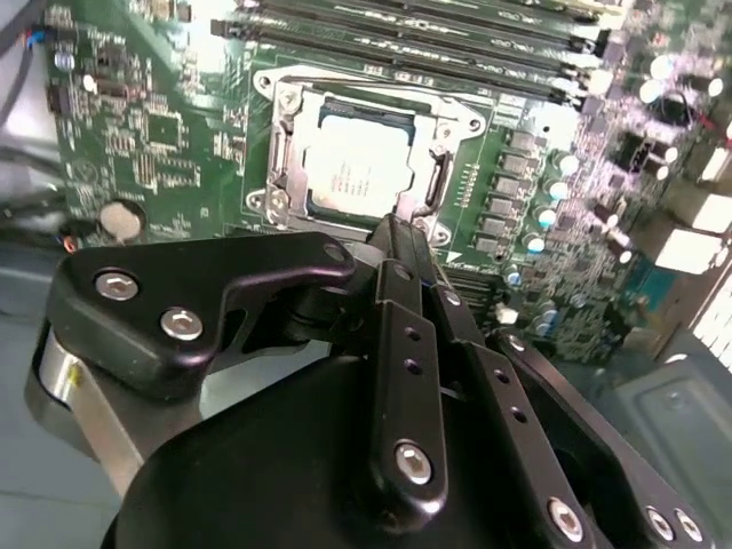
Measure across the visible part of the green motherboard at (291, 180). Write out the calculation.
Physical size: about 29.6 cm
Endpoints: (66, 180), (685, 180)
Size in the image = 685 - 66 = 619 px
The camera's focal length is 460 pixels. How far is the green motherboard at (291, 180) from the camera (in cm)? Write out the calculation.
Depth = focal length * physical size / size in the image = 460 * 29.6 / 619 = 22.0 cm
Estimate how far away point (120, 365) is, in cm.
7.0
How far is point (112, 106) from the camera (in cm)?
20.6
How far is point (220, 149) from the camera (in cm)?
21.4
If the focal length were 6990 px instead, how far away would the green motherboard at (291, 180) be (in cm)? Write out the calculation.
Depth = focal length * physical size / size in the image = 6990 * 29.6 / 619 = 334.3 cm
